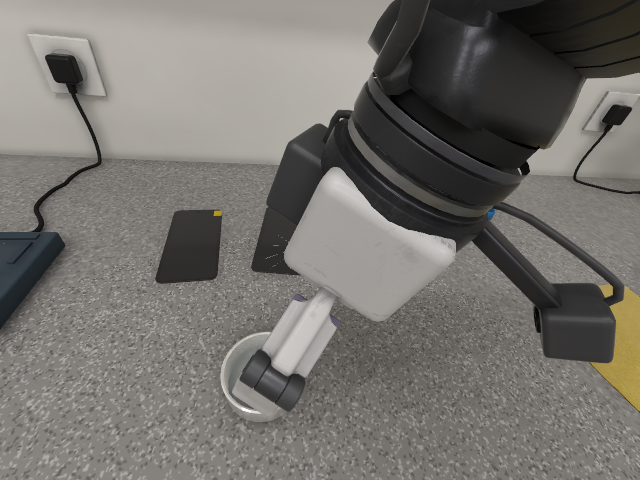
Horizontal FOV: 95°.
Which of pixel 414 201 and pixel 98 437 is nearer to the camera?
pixel 414 201

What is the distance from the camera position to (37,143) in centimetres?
55.5

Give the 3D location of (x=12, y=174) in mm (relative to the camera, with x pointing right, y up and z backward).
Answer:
(-531, 113, -510)

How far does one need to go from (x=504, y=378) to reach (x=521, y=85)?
33.9 centimetres

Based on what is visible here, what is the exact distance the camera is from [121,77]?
0.51 m

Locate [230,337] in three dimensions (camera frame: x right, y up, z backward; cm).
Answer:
(-9.7, -10.6, -31.9)

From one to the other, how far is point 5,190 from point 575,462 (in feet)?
2.66

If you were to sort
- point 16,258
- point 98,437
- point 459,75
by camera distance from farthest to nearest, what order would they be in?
point 16,258, point 98,437, point 459,75

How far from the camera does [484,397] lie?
0.30 meters

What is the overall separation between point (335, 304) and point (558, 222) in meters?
0.51

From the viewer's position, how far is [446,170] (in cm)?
8.2

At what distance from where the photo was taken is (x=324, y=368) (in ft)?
1.00

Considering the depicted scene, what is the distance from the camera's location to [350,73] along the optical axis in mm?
548

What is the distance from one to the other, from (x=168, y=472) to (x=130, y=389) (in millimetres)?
82

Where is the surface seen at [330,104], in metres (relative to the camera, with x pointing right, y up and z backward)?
(0.021, 0.266, -0.579)

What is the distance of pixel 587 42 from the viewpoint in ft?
0.22

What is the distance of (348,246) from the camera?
0.343 ft

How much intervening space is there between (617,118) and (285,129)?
2.376ft

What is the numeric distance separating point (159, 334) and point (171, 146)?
419mm

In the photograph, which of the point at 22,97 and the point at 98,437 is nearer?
the point at 98,437

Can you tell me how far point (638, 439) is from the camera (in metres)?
0.28

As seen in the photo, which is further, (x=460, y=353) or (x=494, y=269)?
(x=494, y=269)

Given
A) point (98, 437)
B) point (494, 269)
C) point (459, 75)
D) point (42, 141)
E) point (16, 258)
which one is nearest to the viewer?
point (459, 75)
